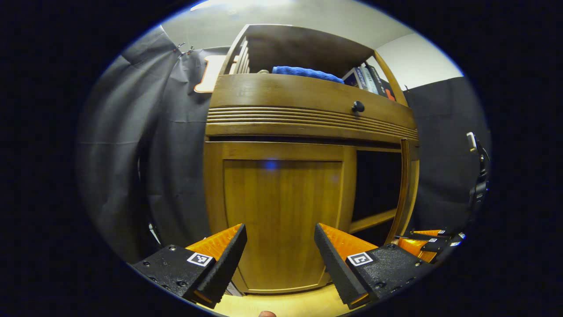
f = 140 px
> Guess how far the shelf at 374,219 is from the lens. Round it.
29 cm
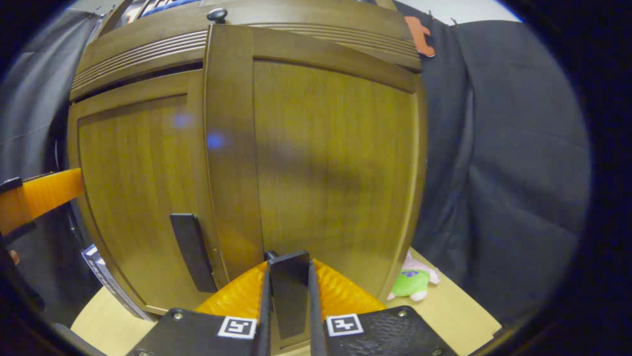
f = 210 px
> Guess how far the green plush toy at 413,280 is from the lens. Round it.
44 cm
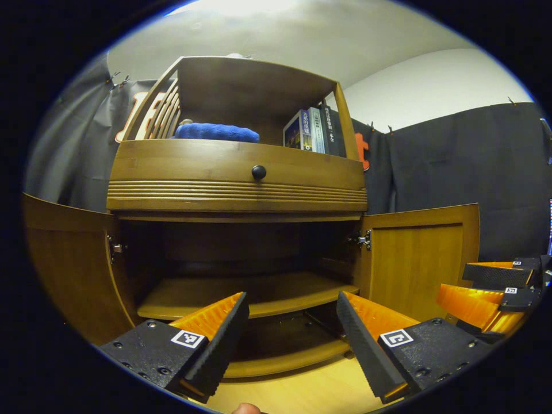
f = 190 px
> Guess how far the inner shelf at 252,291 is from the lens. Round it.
42 cm
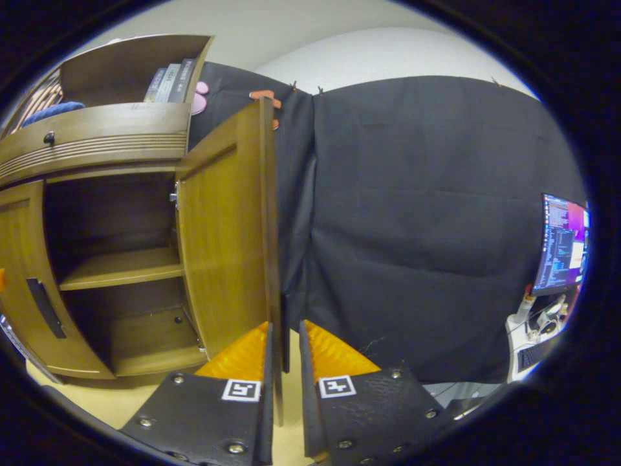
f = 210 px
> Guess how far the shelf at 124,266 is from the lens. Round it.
28 cm
